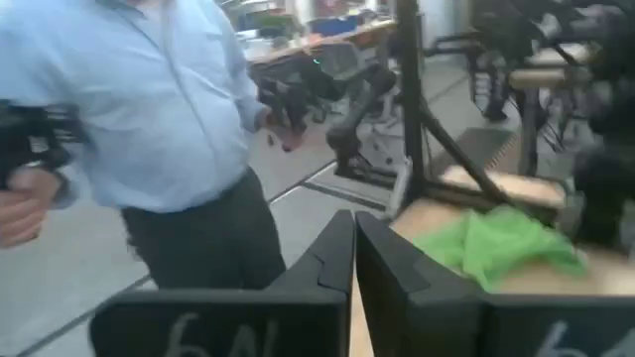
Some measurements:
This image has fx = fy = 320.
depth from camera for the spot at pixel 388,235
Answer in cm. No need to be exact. 8
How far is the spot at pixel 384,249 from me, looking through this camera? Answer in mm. 75
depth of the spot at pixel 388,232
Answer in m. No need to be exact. 0.09
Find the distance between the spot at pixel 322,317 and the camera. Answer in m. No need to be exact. 0.03
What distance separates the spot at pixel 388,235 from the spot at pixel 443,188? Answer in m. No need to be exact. 0.75
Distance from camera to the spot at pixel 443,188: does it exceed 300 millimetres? yes
